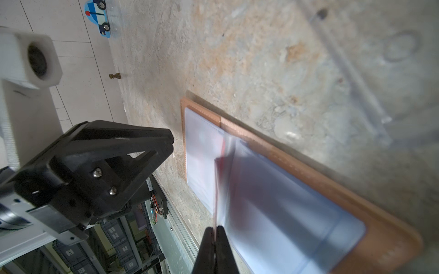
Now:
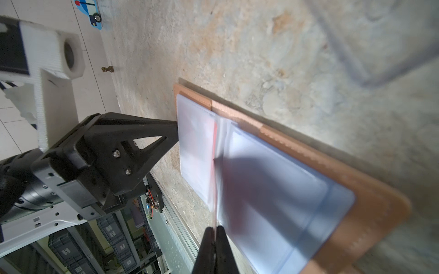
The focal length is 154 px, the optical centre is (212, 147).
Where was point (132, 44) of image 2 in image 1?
[141, 54]
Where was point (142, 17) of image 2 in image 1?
[152, 31]
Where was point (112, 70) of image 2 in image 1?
[119, 77]
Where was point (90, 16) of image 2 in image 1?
[100, 26]
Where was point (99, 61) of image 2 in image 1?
[106, 68]
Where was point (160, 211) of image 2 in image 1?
[165, 217]
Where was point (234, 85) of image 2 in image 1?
[244, 106]
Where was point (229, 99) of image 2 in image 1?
[239, 118]
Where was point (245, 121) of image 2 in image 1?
[254, 141]
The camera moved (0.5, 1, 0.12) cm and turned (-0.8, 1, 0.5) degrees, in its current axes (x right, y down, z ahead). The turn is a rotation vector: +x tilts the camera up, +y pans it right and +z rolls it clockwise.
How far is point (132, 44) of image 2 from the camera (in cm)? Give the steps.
Same point in image 1: (141, 54)
Lens distortion: small, but non-square pixels can throw off triangulation
Depth ≈ 23.6 cm
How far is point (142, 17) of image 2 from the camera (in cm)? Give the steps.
Same point in image 1: (152, 31)
Lens distortion: small, but non-square pixels can throw off triangulation
Depth ≈ 17.8 cm
